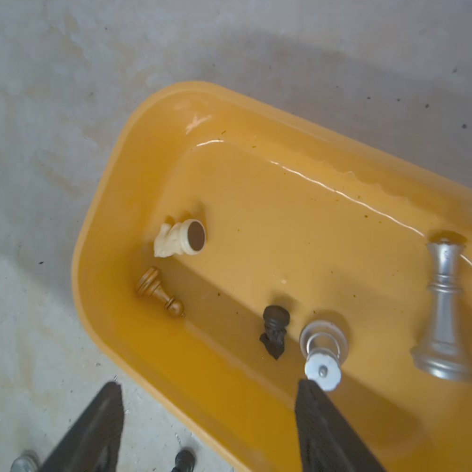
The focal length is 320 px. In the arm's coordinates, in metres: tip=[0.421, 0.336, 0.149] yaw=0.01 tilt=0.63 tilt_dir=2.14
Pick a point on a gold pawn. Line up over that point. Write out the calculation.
Gold pawn: at (156, 290)
Going straight down, the gripper lands at: (282, 292)
Offset right in the picture ≈ -0.092 m
Offset up in the picture ≈ -0.003 m
Picture right, in the arm's axes = (cos(yaw), sin(yaw)) = (cos(0.01), sin(0.01)) = (1.000, 0.010)
Picture up, in the arm's axes = (-sin(yaw), cos(yaw)) = (-0.010, 1.000)
Move = offset right × picture right + offset up × picture up = -0.092 × (1.000, 0.010) + (-0.003) × (-0.010, 1.000) = (-0.092, -0.004) m
New position = tip + move = (0.421, 0.336) + (-0.092, -0.004) = (0.329, 0.332) m
Length of the move = √((-0.092)² + (-0.004)²) = 0.092 m
Lined up before moving (within 0.02 m)? 0.092 ≥ 0.02, so no
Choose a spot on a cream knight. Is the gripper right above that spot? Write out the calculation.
Cream knight: at (179, 239)
Going straight down, the gripper lands at: (282, 292)
Offset right in the picture ≈ -0.070 m
Offset up in the picture ≈ 0.034 m
Picture right, in the arm's axes = (cos(yaw), sin(yaw)) = (cos(0.01), sin(0.01)) = (1.000, 0.010)
Picture up, in the arm's axes = (-sin(yaw), cos(yaw)) = (-0.010, 1.000)
Move = offset right × picture right + offset up × picture up = -0.070 × (1.000, 0.010) + 0.034 × (-0.010, 1.000) = (-0.070, 0.033) m
New position = tip + move = (0.421, 0.336) + (-0.070, 0.033) = (0.351, 0.369) m
Length of the move = √((-0.070)² + 0.033²) = 0.077 m
Lined up (within 0.02 m)? 0.077 ≥ 0.02, so no
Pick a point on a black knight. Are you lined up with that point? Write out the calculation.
Black knight: at (275, 330)
Going straight down, the gripper lands at: (282, 292)
Offset right in the picture ≈ -0.003 m
Offset up in the picture ≈ -0.021 m
Picture right, in the arm's axes = (cos(yaw), sin(yaw)) = (cos(0.01), sin(0.01)) = (1.000, 0.010)
Picture up, in the arm's axes = (-sin(yaw), cos(yaw)) = (-0.010, 1.000)
Move = offset right × picture right + offset up × picture up = -0.003 × (1.000, 0.010) + (-0.021) × (-0.010, 1.000) = (-0.003, -0.021) m
New position = tip + move = (0.421, 0.336) + (-0.003, -0.021) = (0.418, 0.315) m
Length of the move = √((-0.003)² + (-0.021)²) = 0.021 m
Lined up (within 0.02 m)? 0.021 ≥ 0.02, so no
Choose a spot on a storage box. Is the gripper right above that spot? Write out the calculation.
Storage box: at (252, 137)
Going straight down, the gripper lands at: (282, 292)
Offset right in the picture ≈ -0.020 m
Offset up in the picture ≈ 0.103 m
Picture right, in the arm's axes = (cos(yaw), sin(yaw)) = (cos(0.01), sin(0.01)) = (1.000, 0.010)
Picture up, in the arm's axes = (-sin(yaw), cos(yaw)) = (-0.010, 1.000)
Move = offset right × picture right + offset up × picture up = -0.020 × (1.000, 0.010) + 0.103 × (-0.010, 1.000) = (-0.021, 0.103) m
New position = tip + move = (0.421, 0.336) + (-0.021, 0.103) = (0.400, 0.439) m
Length of the move = √((-0.021)² + 0.103²) = 0.105 m
Lined up (within 0.02 m)? 0.105 ≥ 0.02, so no
